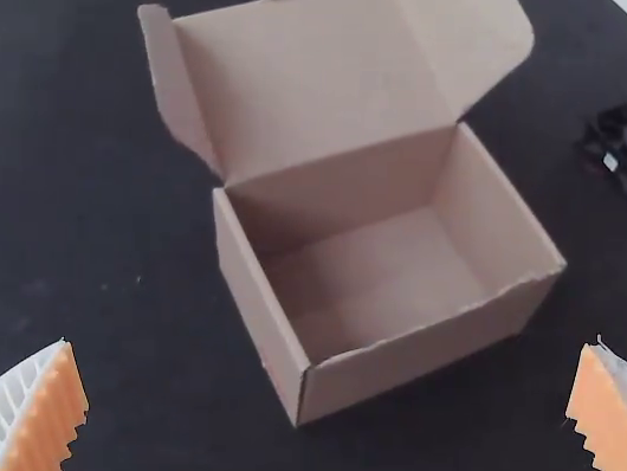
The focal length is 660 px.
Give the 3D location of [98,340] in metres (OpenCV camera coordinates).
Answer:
(-0.143, 0.069, 0.409)

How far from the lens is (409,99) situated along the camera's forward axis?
1.396 ft

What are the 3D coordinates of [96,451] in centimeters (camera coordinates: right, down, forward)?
(-13.5, 13.2, 36.4)

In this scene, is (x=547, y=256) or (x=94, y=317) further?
(x=94, y=317)

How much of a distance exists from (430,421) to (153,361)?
181mm

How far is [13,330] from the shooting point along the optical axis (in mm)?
406

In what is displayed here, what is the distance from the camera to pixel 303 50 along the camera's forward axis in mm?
415

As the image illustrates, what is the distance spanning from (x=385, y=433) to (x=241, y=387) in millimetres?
94

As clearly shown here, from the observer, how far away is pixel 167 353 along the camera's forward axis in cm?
40.9

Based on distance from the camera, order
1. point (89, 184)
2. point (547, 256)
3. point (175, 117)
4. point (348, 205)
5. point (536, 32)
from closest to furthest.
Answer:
point (175, 117) → point (547, 256) → point (348, 205) → point (89, 184) → point (536, 32)

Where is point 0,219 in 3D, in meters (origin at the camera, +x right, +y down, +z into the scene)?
(-0.248, -0.014, 0.460)

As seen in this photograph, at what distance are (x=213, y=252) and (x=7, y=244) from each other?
164 millimetres

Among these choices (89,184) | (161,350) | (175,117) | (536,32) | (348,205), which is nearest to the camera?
(175,117)

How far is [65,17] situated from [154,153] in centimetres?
25.0

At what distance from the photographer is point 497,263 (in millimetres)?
429

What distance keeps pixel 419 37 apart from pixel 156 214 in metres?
0.231

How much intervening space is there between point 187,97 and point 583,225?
1.101ft

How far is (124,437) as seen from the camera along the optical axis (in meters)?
0.371

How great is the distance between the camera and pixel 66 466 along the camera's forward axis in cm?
35.5

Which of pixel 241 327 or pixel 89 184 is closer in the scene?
pixel 241 327

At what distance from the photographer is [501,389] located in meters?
0.411

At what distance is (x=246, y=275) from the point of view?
1.205 feet

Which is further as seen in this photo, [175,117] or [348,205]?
[348,205]
